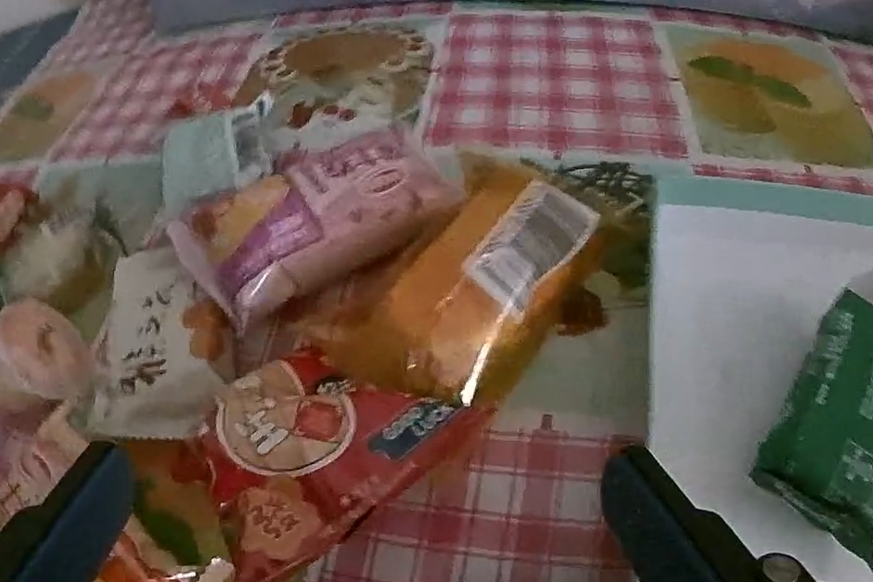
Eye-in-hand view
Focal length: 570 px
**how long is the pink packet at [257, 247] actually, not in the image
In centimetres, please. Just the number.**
9.6

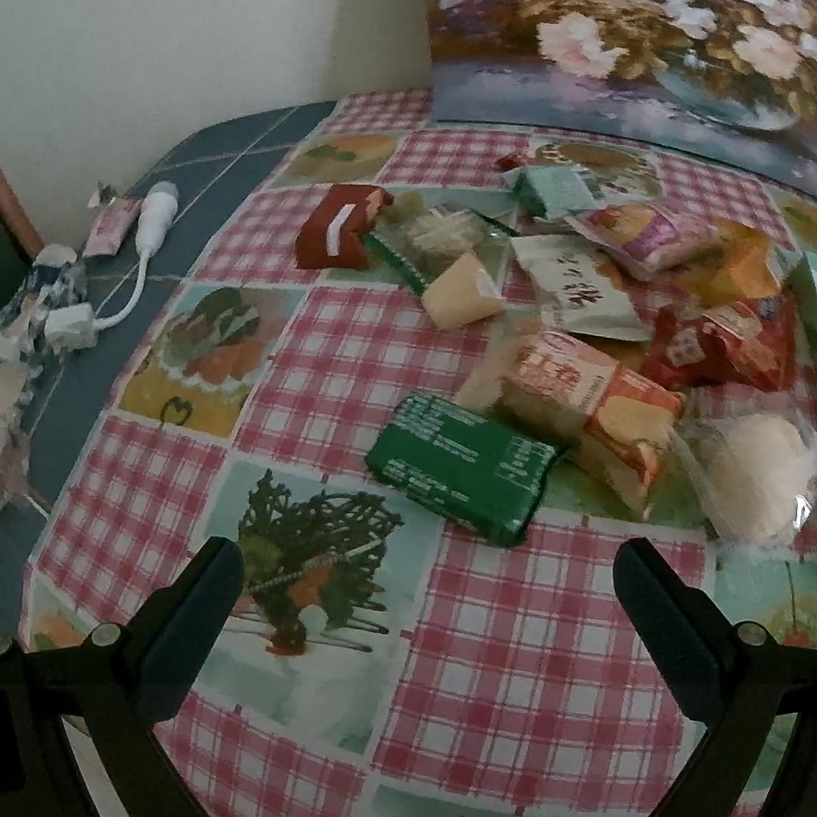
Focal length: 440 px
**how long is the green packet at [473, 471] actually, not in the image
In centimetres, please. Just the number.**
7.1

